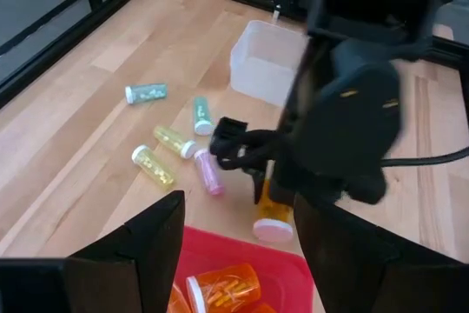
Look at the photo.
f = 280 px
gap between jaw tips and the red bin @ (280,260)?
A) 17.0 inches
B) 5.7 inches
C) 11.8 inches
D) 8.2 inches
D) 8.2 inches

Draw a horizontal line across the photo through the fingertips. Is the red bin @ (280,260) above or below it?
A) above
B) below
B) below

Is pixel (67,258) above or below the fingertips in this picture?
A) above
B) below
B) below

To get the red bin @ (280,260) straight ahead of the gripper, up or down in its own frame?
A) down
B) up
A) down

